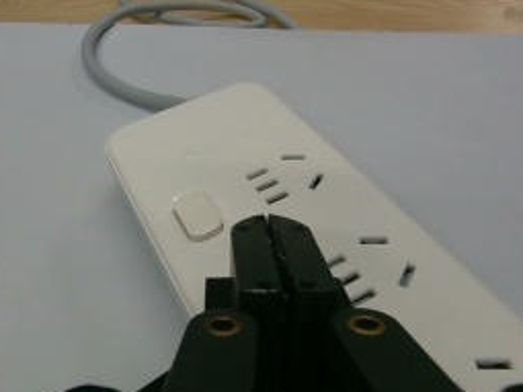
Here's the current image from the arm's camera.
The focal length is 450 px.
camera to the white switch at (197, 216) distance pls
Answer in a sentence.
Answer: In camera coordinates, the white switch at (197, 216) has a depth of 13.6 cm.
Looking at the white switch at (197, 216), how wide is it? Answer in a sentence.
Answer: The white switch at (197, 216) has a width of 1.2 cm.
